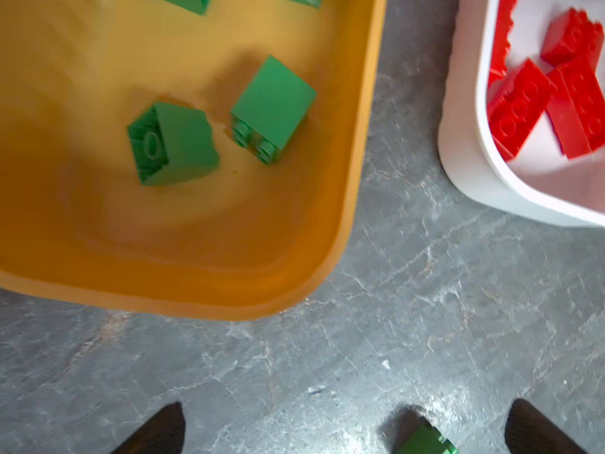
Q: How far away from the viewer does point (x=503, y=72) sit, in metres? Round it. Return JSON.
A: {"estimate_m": 0.20}
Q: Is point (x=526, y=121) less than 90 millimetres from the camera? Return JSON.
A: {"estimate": false}
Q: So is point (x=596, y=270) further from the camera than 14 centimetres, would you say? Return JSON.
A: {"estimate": true}
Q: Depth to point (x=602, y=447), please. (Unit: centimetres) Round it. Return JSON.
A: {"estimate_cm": 22}
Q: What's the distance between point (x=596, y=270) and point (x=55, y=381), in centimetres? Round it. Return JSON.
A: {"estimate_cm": 37}
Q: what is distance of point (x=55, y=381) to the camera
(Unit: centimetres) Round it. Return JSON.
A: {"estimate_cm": 19}
